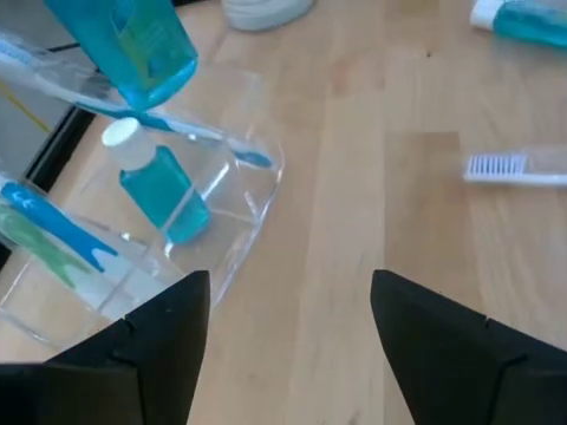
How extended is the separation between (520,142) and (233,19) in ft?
1.022

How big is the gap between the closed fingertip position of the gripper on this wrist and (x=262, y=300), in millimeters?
125

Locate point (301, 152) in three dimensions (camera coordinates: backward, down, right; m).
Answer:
(-0.294, -0.045, 0.013)

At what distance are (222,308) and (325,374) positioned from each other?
0.073m

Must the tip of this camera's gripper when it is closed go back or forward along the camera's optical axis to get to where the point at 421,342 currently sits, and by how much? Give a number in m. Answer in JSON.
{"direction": "back", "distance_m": 0.028}

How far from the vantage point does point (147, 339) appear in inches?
2.54

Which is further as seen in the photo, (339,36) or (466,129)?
(339,36)

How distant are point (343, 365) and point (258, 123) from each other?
20.8cm

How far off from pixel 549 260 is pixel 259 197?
17.4 cm

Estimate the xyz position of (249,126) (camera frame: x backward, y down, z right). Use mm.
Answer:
(-327, -73, -29)

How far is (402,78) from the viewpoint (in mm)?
317

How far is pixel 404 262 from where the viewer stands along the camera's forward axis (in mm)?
224

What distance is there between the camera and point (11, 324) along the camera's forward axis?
0.262 m

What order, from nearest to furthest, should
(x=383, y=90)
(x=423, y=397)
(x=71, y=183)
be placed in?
(x=423, y=397)
(x=383, y=90)
(x=71, y=183)

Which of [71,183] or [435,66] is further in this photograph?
[71,183]

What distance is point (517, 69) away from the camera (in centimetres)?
29.2

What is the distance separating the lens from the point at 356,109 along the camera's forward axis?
30.8 centimetres

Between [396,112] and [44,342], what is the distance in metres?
0.300

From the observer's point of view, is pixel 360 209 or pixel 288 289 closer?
pixel 288 289

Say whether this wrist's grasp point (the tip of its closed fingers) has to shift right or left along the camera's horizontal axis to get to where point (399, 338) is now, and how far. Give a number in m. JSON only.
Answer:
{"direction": "right", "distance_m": 0.025}

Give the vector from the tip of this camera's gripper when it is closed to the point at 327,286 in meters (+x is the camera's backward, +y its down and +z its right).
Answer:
(-0.116, 0.023, 0.024)

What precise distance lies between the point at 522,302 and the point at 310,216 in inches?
4.91

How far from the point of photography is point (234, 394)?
0.659 ft

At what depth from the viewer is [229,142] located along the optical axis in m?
0.246

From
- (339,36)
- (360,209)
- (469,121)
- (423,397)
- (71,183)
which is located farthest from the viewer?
(339,36)

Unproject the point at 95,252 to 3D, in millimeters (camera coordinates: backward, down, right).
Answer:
(-186, 20, -96)

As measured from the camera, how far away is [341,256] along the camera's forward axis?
0.235 meters
